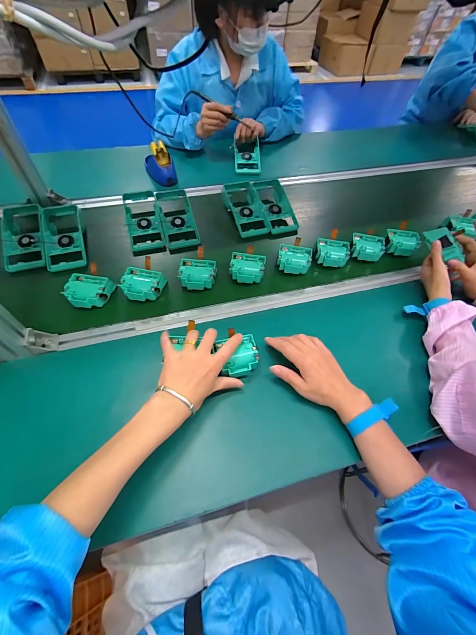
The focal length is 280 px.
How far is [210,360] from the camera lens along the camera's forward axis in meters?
0.422

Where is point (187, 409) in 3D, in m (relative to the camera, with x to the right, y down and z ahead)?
(-0.069, 0.127, 0.387)

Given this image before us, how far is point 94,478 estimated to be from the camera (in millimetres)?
307

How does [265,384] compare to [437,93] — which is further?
[437,93]

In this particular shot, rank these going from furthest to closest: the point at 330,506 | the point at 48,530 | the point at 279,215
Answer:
the point at 330,506 > the point at 279,215 > the point at 48,530

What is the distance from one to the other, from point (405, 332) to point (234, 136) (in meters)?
0.822

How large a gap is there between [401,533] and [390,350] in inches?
11.66

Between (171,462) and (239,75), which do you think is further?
(239,75)

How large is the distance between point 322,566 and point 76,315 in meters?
1.136

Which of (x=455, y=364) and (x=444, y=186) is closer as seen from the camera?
(x=455, y=364)

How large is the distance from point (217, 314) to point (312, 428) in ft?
0.877

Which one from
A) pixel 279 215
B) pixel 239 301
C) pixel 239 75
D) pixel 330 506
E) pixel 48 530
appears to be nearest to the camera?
pixel 48 530

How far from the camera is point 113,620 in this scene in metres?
0.419

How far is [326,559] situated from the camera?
0.972 metres

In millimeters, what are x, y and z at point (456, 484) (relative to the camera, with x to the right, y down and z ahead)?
(383, 293, 492)

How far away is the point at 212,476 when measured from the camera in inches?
16.29

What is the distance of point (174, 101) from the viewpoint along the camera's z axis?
0.946 metres

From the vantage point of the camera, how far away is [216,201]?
31.33 inches

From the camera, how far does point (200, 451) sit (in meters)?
0.430

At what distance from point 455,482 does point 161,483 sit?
1.663 ft

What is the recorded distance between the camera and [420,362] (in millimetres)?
519

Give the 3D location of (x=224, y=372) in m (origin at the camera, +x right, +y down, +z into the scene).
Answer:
(-0.023, 0.089, 0.459)

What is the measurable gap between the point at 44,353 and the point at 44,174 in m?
0.758
